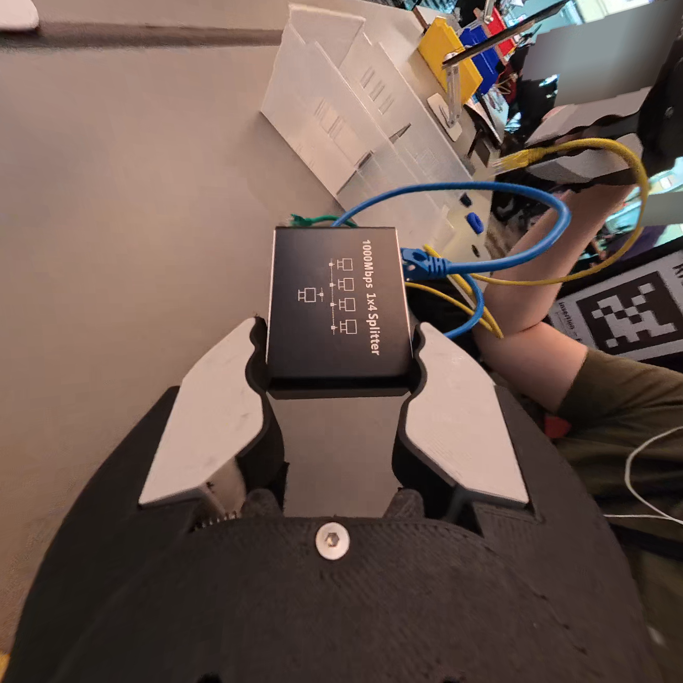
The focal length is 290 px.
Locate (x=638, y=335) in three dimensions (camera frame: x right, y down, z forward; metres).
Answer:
(0.665, -0.013, 0.642)

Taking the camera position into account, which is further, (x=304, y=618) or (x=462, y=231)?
(x=462, y=231)

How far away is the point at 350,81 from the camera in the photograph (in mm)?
448

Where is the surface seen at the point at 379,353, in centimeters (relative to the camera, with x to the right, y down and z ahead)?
(1.6, 0.5, 12.0)

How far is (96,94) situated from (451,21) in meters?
2.707

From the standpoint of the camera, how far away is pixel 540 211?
13.154ft

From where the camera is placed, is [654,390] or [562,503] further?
[654,390]

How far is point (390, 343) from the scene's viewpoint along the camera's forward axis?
0.122 meters

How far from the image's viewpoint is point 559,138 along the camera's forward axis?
236 millimetres

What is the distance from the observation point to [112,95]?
0.239m

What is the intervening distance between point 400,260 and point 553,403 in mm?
421

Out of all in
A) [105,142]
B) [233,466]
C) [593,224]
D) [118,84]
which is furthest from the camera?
[593,224]

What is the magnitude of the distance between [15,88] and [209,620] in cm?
33.3

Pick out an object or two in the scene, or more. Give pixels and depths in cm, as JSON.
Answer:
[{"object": "black switch", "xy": [338, 306], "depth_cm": 12.7}]

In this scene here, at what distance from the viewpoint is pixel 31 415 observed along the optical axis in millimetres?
150

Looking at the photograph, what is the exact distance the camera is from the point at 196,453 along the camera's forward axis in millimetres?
69

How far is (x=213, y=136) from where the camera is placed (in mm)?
293
